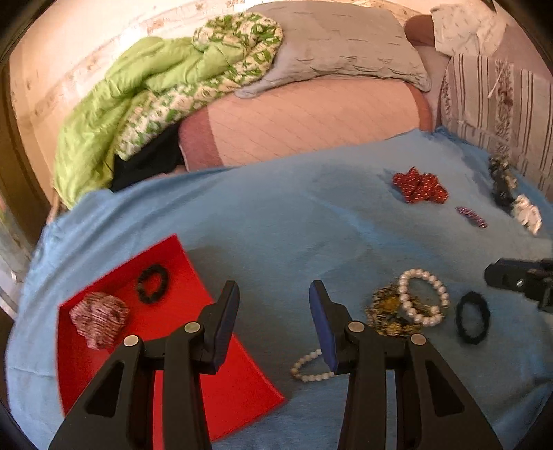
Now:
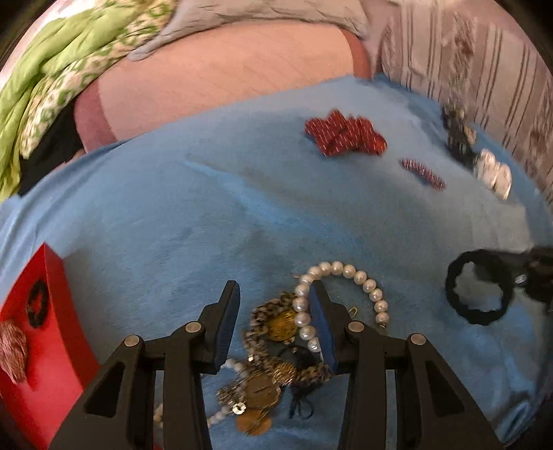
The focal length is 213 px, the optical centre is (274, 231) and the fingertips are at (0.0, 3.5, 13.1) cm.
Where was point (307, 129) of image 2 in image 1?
[395, 181]
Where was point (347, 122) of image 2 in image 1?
[422, 178]
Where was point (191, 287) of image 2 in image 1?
[328, 279]
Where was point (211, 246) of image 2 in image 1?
[339, 254]
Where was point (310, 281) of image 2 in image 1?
[406, 278]
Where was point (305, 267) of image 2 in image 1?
[401, 271]
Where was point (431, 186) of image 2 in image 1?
[477, 226]
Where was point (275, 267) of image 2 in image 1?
[382, 271]
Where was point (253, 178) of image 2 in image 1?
[361, 214]
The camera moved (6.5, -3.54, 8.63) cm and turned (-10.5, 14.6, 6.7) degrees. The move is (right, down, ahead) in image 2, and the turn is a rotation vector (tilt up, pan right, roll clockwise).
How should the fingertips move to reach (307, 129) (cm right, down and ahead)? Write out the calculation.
Same point in image 1: (395, 181)
Lens distortion: too large to triangulate
Depth by eye ≈ 24.5 cm
Right of the camera ≈ 4.1 cm
Down from the camera ≈ -12.9 cm
Offset = (right, down, depth) - fingertips = (4.1, -12.9, 24.5) - (0.0, 3.5, 13.1) = (4.1, -16.4, 11.4) cm
Would the fingertips close on that exact spot? no
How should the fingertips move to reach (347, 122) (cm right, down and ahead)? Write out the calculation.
Same point in image 1: (422, 178)
Lens distortion: too large to triangulate
Depth by eye ≈ 21.8 cm
Right of the camera ≈ 8.6 cm
Down from the camera ≈ -12.9 cm
Offset = (right, down, depth) - fingertips = (8.6, -12.9, 21.8) - (0.0, 3.5, 13.1) = (8.6, -16.4, 8.7) cm
Would the fingertips close on that exact spot? no
